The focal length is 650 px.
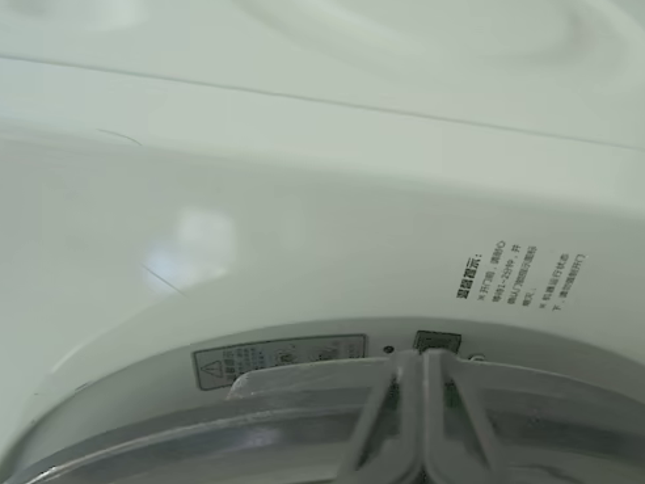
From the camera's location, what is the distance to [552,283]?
8.11 inches

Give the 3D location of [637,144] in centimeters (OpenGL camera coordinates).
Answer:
(11.1, 3.5, -22.1)

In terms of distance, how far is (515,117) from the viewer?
22.1 cm

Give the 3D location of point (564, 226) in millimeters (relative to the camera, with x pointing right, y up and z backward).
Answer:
(75, 5, -197)

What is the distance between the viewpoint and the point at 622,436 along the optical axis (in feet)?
0.606

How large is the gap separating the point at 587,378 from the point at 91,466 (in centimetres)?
16.7

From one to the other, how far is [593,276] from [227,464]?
0.422ft

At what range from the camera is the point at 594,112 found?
0.769 ft

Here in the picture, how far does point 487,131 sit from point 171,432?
13.5cm

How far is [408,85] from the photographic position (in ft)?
0.743

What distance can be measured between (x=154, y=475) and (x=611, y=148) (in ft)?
0.588

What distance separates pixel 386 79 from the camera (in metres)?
0.227

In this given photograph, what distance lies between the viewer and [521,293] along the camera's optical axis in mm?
209

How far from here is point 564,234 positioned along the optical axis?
198 mm

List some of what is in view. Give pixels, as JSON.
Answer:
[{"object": "washing machine", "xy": [479, 168]}]

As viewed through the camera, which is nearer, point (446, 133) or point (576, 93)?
point (446, 133)
